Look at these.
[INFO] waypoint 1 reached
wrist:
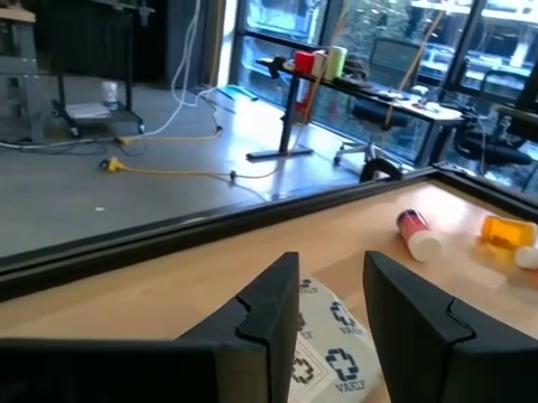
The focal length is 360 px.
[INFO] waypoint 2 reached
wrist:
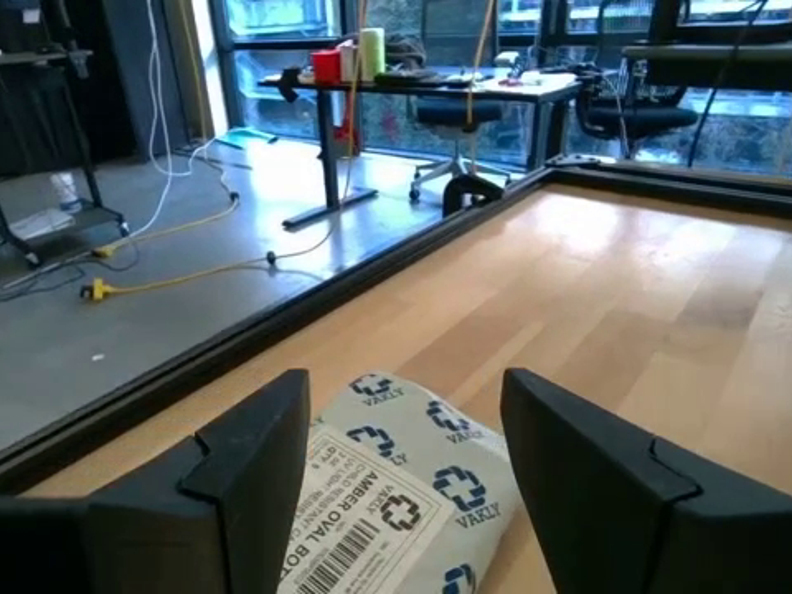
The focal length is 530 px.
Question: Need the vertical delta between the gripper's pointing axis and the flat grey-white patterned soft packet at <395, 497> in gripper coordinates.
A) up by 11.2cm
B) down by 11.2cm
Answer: B)

